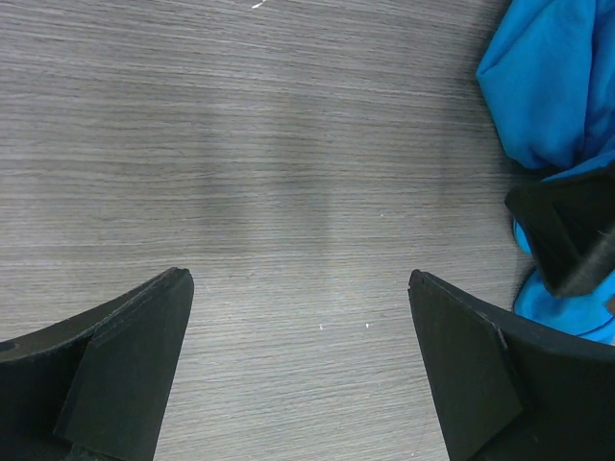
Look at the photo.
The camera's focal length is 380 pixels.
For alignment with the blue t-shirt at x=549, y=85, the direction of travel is right.
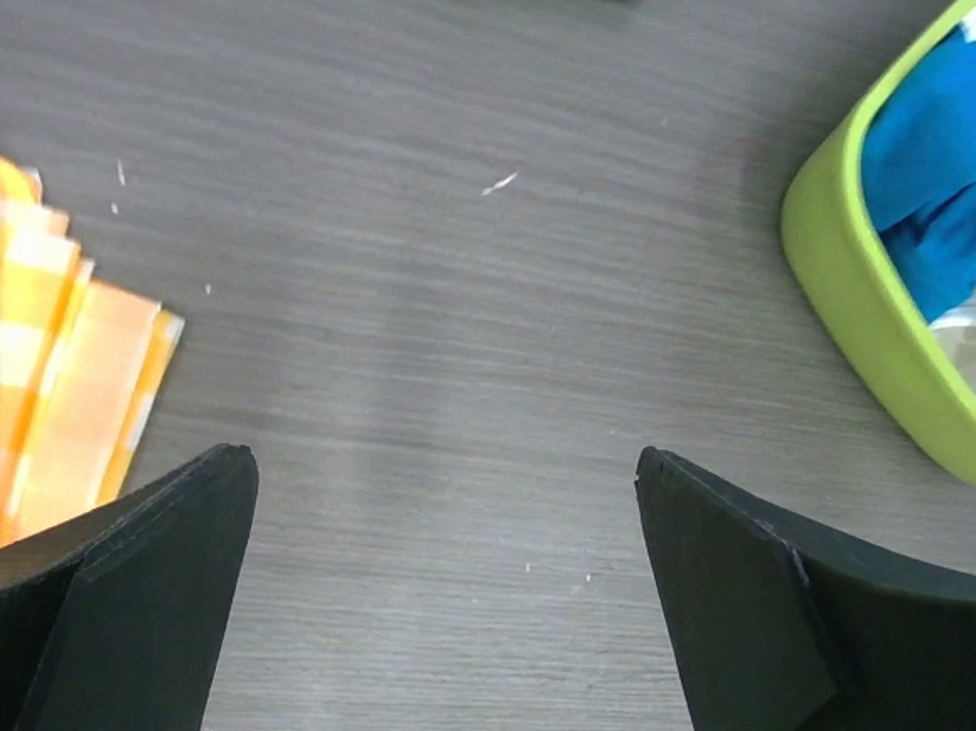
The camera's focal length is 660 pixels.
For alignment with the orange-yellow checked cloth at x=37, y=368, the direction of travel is left.
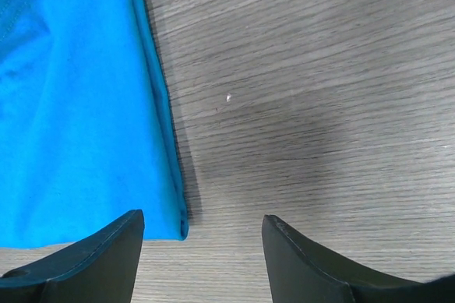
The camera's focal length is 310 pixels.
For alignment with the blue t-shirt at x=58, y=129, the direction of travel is left.
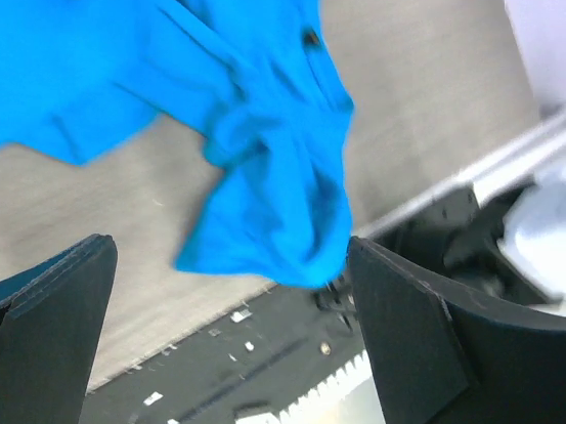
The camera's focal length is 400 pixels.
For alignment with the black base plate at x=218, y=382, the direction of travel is left.
